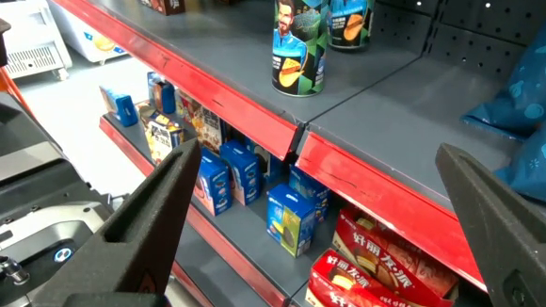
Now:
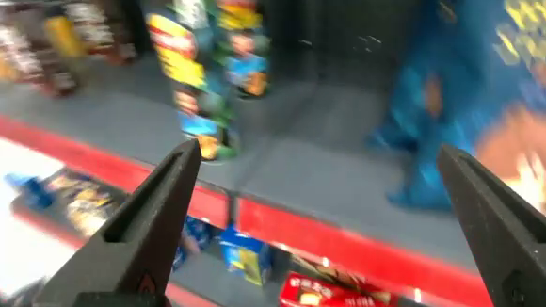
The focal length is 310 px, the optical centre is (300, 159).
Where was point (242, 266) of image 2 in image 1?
[281, 230]
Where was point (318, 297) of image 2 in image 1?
[352, 282]
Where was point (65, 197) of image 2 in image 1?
[148, 116]
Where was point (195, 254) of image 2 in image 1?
[240, 204]
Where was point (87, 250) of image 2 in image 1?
on the gripper
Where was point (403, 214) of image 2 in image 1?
hidden
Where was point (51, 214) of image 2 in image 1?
[128, 133]
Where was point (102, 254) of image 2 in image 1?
on the gripper
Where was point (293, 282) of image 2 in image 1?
[329, 259]
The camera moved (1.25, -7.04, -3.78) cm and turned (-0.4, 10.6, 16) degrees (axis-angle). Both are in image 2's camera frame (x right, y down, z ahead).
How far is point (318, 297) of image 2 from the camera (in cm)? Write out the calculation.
Same point in image 1: (352, 282)
Lens distortion: small
With the camera's turn undone = (352, 282) rotated by (0.4, -10.6, -16) degrees = (325, 266)
Shift in y = 266 − 297 = -31 px
Pixels from centre = 266 − 159 = 107 px
Depth = (focal length × move down − pixels from centre × move ahead) ÷ shift = (310 × (-7.04) − 107 × (-3.78)) ÷ (-31) = (-2182.4 − (-404.46)) ÷ (-31) = -1777.94 ÷ (-31) = 57.4 cm
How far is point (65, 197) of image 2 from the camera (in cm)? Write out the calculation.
Same point in image 1: (148, 116)
Lens distortion: small
With the camera's turn undone = (148, 116) rotated by (0.4, -10.6, -16) degrees = (62, 166)
Shift in y = 166 − 197 = -31 px
Pixels from centre = 166 − 159 = 7 px
Depth = (focal length × move down − pixels from centre × move ahead) ÷ shift = (310 × (-7.04) − 7 × (-3.78)) ÷ (-31) = (-2182.4 − (-26.46)) ÷ (-31) = -2155.94 ÷ (-31) = 69.5 cm
